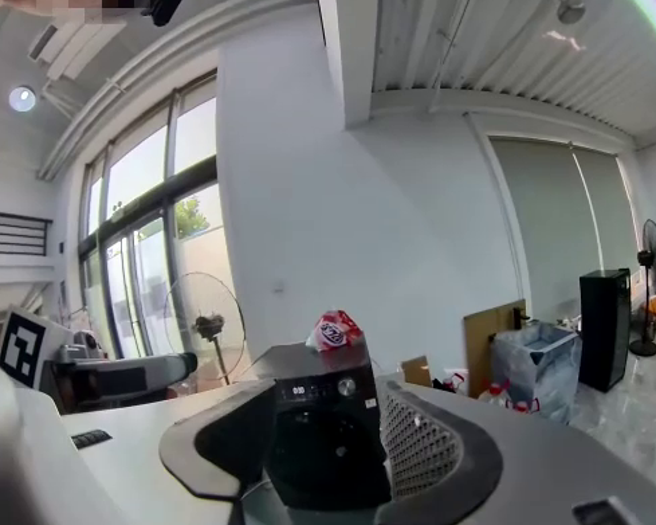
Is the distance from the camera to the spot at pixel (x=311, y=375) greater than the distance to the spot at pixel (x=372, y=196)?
no
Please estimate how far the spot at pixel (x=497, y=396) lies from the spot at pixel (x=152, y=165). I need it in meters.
I get 4.31 m.
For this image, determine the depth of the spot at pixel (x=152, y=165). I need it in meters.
That's 2.18 m.
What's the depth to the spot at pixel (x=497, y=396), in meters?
Approximately 0.88 m.
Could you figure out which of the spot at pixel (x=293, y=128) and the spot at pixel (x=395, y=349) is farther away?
the spot at pixel (x=293, y=128)
